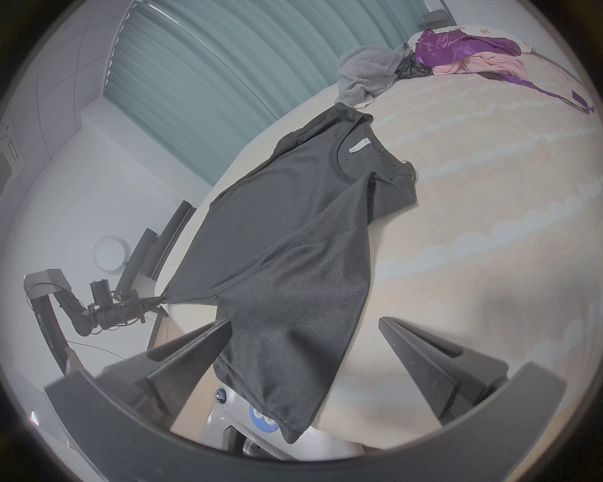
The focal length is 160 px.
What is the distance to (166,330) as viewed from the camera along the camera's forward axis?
1.458 metres

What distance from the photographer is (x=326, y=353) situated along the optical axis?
0.314 feet

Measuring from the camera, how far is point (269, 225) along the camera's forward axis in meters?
0.222

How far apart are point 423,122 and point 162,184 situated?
8.997 ft

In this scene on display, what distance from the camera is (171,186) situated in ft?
6.166

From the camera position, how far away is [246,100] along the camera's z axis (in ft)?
4.101

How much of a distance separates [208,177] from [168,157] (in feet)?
2.290

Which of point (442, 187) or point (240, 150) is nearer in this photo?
point (442, 187)

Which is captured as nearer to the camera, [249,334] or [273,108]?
[249,334]

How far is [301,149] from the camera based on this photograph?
0.313 meters

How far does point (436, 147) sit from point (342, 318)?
0.612 feet

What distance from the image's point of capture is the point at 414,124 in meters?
0.159

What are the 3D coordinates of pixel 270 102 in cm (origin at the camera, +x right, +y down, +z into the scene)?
(-29.2, -133.5, 126.0)

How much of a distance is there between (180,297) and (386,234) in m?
0.427

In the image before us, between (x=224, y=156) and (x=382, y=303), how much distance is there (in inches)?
94.78

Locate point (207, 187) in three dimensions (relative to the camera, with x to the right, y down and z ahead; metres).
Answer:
(-1.512, -0.858, 2.320)

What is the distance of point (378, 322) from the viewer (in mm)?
90

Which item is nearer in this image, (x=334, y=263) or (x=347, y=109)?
(x=334, y=263)

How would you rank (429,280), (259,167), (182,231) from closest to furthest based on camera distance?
1. (429,280)
2. (259,167)
3. (182,231)

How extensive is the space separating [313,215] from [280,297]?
0.089m

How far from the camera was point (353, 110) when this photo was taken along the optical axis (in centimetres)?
24.7

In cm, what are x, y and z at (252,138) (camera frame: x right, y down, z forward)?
(-56.3, -118.1, 163.2)

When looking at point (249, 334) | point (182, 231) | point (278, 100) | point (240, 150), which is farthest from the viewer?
point (240, 150)
